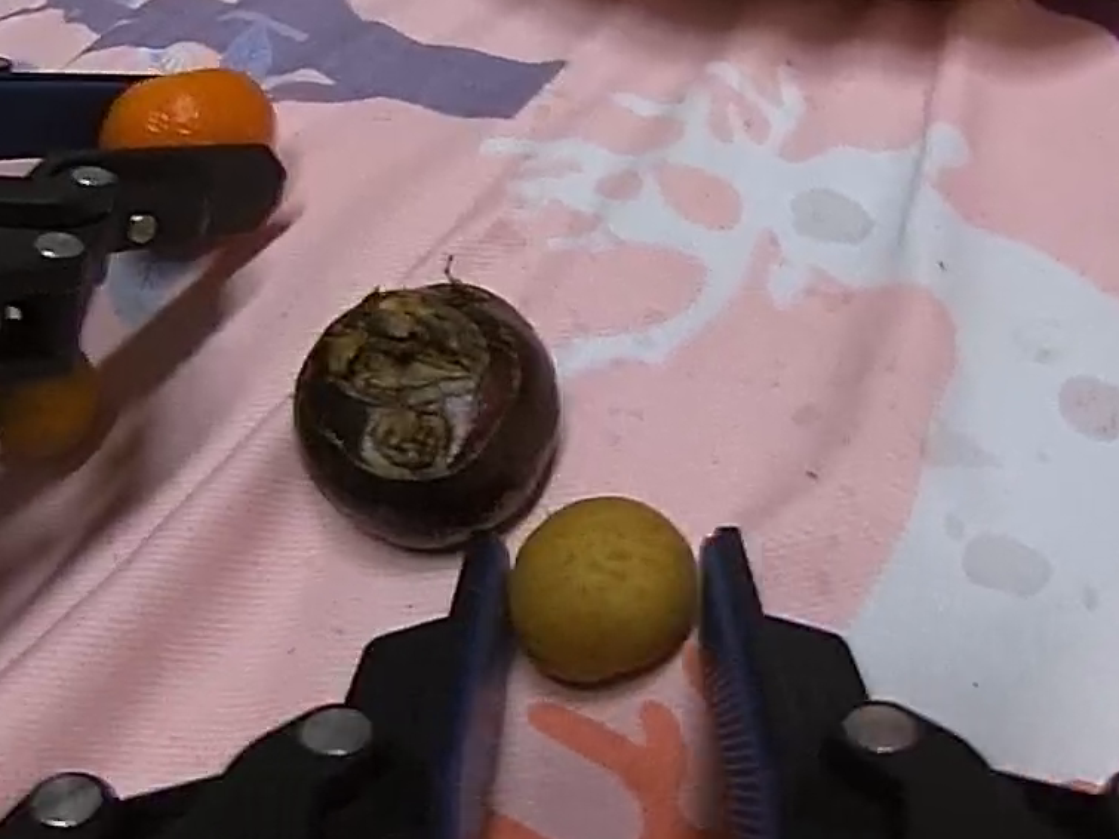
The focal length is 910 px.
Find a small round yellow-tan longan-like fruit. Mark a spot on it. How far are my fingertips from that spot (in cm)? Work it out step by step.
Where the fingertips would meet: at (618, 579), depth ~ 12.9 cm
Small round yellow-tan longan-like fruit: at (602, 587), depth ~ 11.2 cm
Forward = object depth - fingertip depth = 11.2 - 12.9 = -1.7 cm
Right of the fingertips ~ -0.2 cm
Down from the fingertips ~ -0.4 cm
Straight-line distance = sqrt(forward**2 + right**2 + down**2) = sqrt((-1.7)**2 + (-0.2)**2 + (-0.4)**2) = 1.8 cm
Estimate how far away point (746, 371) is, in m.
0.153
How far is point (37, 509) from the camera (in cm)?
14.3
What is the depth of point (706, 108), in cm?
19.5
